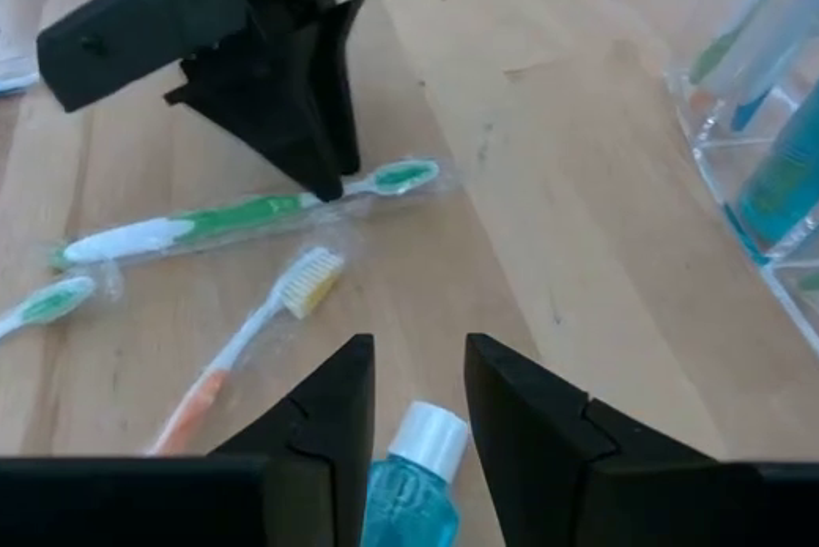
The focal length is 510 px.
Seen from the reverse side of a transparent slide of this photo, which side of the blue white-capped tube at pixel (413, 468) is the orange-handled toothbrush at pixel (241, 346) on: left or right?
Right

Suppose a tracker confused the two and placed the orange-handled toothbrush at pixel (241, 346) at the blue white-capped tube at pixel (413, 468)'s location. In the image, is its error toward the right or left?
Right

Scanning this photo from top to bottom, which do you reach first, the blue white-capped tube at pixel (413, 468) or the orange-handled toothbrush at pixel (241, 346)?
The orange-handled toothbrush

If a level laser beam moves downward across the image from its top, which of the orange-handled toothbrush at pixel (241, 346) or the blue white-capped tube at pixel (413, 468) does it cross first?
The orange-handled toothbrush

